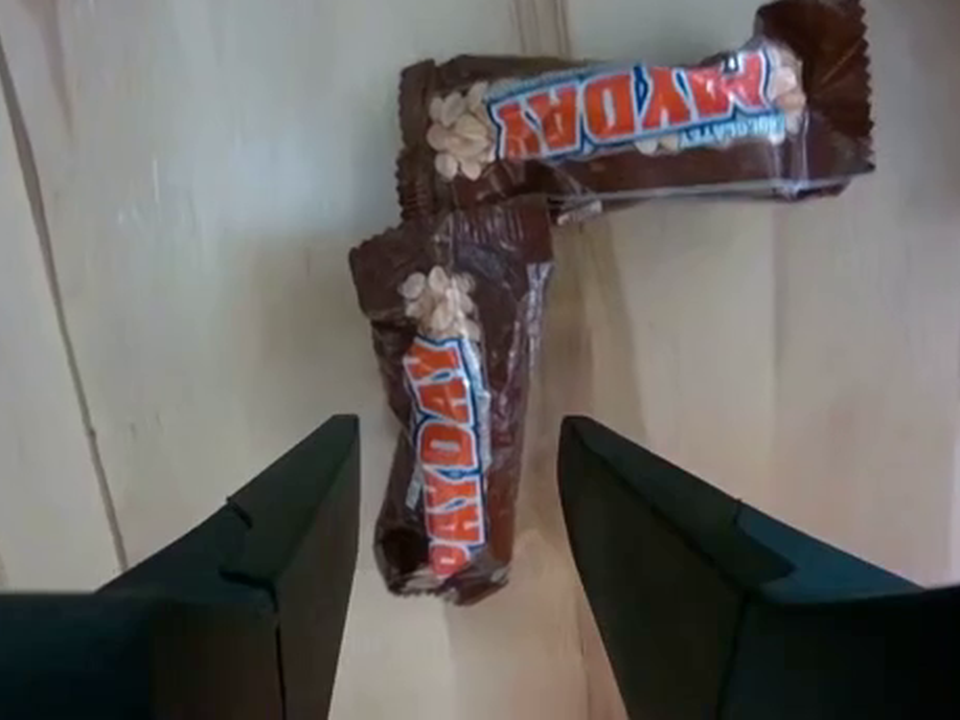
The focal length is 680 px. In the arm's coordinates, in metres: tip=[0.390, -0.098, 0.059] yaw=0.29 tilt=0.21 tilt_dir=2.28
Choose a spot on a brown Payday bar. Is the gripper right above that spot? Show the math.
Brown Payday bar: at (599, 135)
Where the gripper would land: (478, 410)
Gap right in the picture ≈ 0.022 m
Gap up in the picture ≈ 0.054 m
Picture right, in the arm's axes = (cos(yaw), sin(yaw)) = (cos(0.29), sin(0.29)) = (0.958, 0.286)
Picture up, in the arm's axes = (-sin(yaw), cos(yaw)) = (-0.286, 0.958)
Move = gap right × picture right + gap up × picture up = 0.022 × (0.958, 0.286) + 0.054 × (-0.286, 0.958) = (0.006, 0.058) m
New position = tip + move = (0.390, -0.098) + (0.006, 0.058) = (0.396, -0.040) m
Distance to move = √(0.006² + 0.058²) = 0.058 m
Lined up (within 0.02 m)? 0.058 ≥ 0.02, so no
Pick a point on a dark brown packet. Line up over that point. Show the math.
Dark brown packet: at (488, 241)
Where the gripper would land: (478, 410)
Gap right in the picture ≈ 0.002 m
Gap up in the picture ≈ 0.034 m
Picture right, in the arm's axes = (cos(yaw), sin(yaw)) = (cos(0.29), sin(0.29)) = (0.958, 0.286)
Picture up, in the arm's axes = (-sin(yaw), cos(yaw)) = (-0.286, 0.958)
Move = gap right × picture right + gap up × picture up = 0.002 × (0.958, 0.286) + 0.034 × (-0.286, 0.958) = (-0.008, 0.033) m
New position = tip + move = (0.390, -0.098) + (-0.008, 0.033) = (0.382, -0.065) m
Distance to move = √((-0.008)² + 0.033²) = 0.034 m
Already lined up (within 0.02 m)? 0.034 ≥ 0.02, so no
